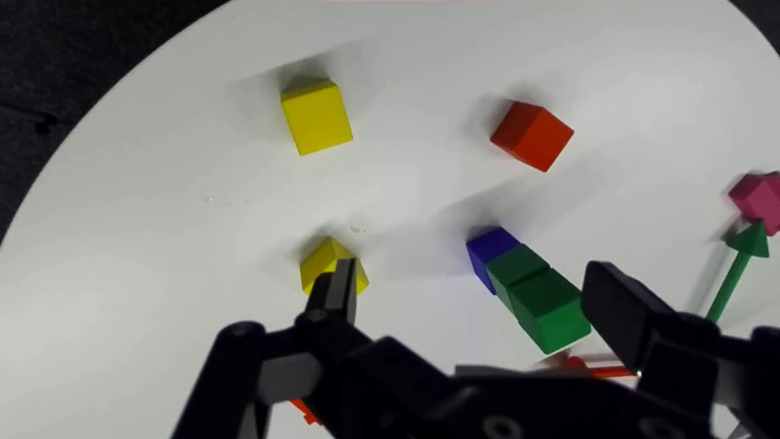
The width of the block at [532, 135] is 0.066 meters.
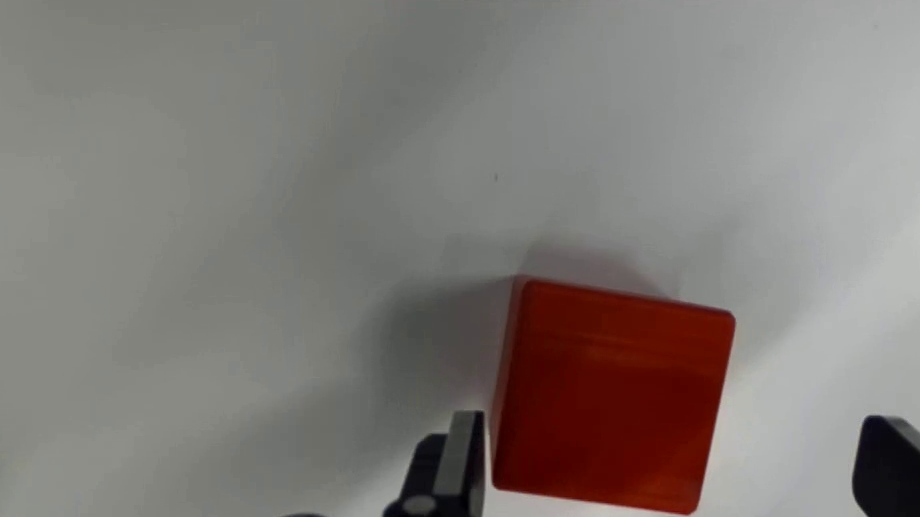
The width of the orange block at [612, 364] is 0.054 meters.
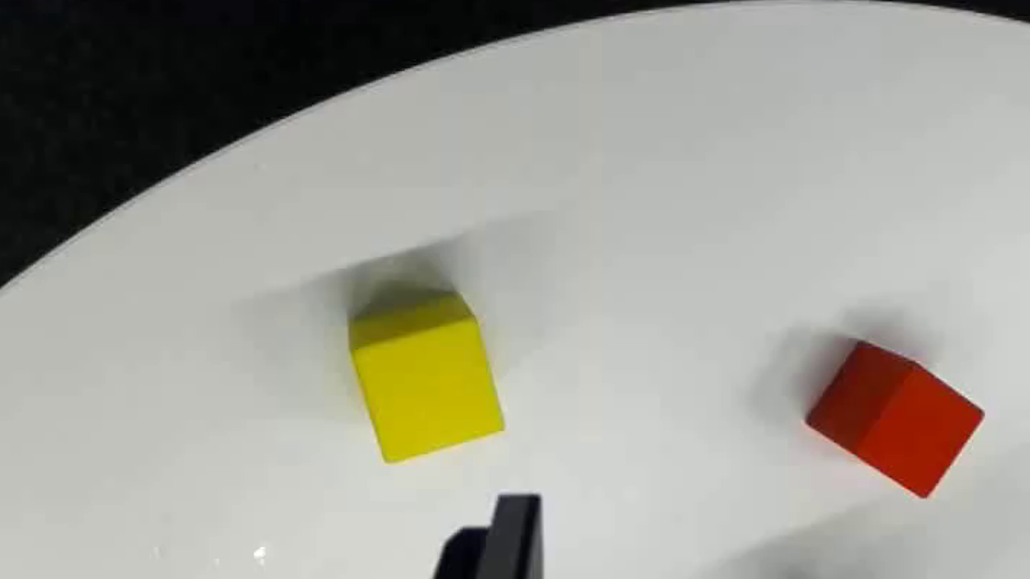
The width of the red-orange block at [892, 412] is 0.064 meters.
